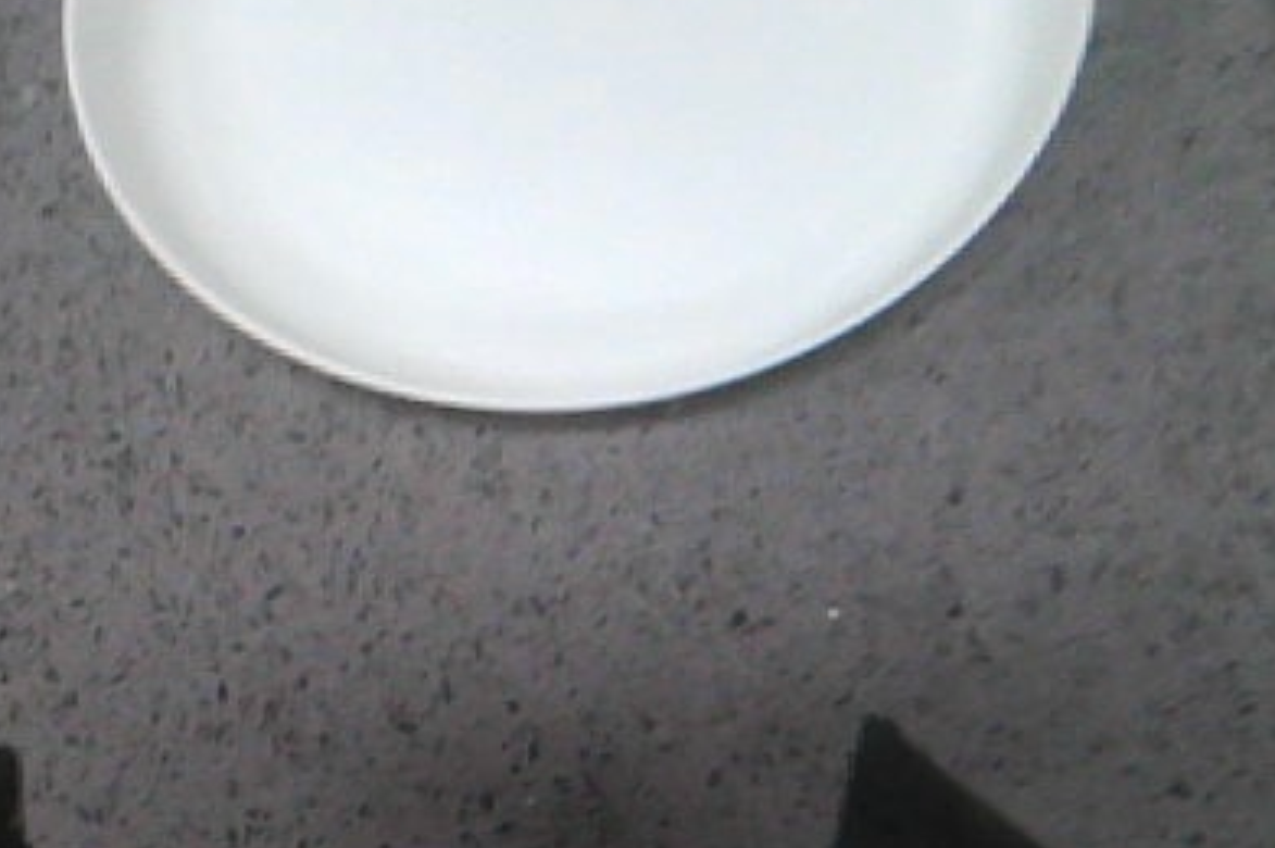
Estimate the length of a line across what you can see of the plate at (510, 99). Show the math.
Actual size ≈ 17.3 cm
Opposite edges: (73, 101), (1064, 101)
Apparent size = 1064 - 73 = 991 px
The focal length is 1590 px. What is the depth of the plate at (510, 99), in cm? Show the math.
Distance = focal length × actual size / apparent size = 1590 × 17.3 / 991 = 27.8 cm
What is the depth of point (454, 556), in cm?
27.2
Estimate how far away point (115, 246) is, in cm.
30.8
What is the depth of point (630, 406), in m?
0.28
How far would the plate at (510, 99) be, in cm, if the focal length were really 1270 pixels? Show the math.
Distance = focal length × actual size / apparent size = 1270 × 17.3 / 991 = 22.2 cm
